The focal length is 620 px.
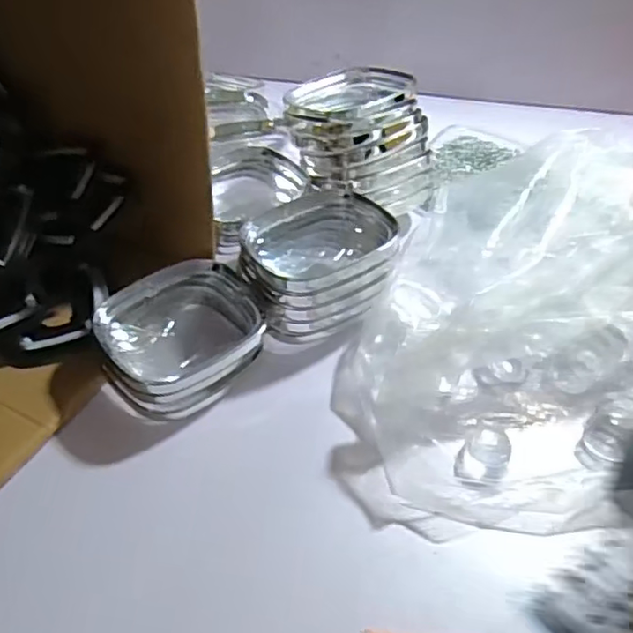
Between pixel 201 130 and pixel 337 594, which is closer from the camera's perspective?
pixel 337 594

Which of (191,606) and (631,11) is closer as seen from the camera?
(191,606)

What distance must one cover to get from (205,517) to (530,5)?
28.00 inches

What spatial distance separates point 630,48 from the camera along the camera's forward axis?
0.751m

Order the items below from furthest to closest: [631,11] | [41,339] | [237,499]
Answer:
[631,11] → [41,339] → [237,499]

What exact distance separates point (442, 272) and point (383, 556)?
0.246 m

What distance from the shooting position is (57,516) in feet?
1.342

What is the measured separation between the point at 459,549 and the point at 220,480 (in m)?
0.167

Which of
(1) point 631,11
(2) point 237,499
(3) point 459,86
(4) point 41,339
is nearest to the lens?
(2) point 237,499

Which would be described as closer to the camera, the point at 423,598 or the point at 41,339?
the point at 423,598

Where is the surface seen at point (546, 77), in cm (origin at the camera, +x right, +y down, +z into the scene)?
(29.6, -30.9, 79.7)

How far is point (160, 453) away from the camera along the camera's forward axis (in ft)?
1.452

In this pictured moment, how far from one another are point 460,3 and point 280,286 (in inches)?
20.91

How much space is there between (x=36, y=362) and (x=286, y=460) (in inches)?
8.18

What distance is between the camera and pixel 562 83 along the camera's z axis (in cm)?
79.6

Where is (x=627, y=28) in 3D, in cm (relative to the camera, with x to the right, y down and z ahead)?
(37.4, -34.6, 74.3)

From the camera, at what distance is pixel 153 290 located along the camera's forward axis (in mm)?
472

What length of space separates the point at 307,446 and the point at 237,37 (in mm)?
564

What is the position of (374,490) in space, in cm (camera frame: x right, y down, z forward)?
(3.9, 11.9, 42.1)

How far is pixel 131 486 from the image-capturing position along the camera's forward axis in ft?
1.407

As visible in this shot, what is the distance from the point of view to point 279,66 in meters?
0.807

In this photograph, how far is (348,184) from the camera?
0.566 meters

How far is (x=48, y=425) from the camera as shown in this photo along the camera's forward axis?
44.0 centimetres
